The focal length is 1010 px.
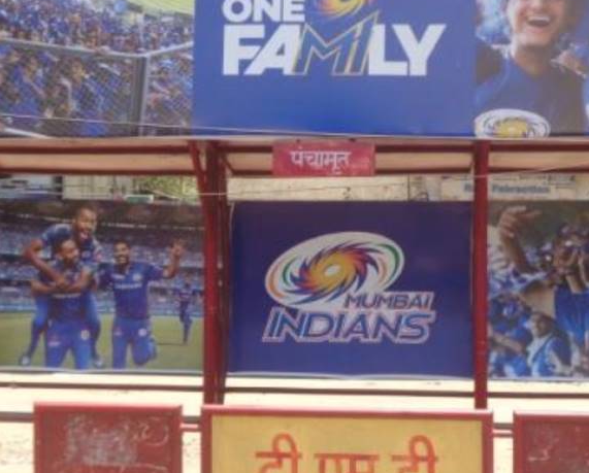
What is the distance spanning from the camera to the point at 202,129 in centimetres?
774

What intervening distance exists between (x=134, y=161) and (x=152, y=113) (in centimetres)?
168

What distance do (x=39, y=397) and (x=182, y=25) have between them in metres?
10.7

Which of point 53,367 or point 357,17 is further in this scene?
point 53,367

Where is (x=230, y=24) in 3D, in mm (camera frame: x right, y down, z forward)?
(-481, -1608, 7785)

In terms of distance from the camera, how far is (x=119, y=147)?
8.68m

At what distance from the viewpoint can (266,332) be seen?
29.4 ft

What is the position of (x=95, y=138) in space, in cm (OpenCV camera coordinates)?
(-152, -74, 784)

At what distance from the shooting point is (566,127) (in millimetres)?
7384

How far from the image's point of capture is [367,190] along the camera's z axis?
25.5 meters

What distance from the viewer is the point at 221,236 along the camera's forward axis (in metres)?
8.83

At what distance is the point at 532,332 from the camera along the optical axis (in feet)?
28.5

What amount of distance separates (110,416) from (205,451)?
732 millimetres

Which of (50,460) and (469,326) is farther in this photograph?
(469,326)

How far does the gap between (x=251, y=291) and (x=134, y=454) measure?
7.19 feet

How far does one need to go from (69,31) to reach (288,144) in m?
1.94

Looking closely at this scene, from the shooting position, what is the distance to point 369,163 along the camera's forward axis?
7582 millimetres

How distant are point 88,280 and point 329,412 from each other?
3.18m

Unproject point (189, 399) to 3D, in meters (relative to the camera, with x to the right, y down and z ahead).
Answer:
(-1.70, 2.64, 16.23)

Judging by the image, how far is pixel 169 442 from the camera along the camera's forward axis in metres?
7.20

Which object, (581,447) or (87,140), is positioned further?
(87,140)
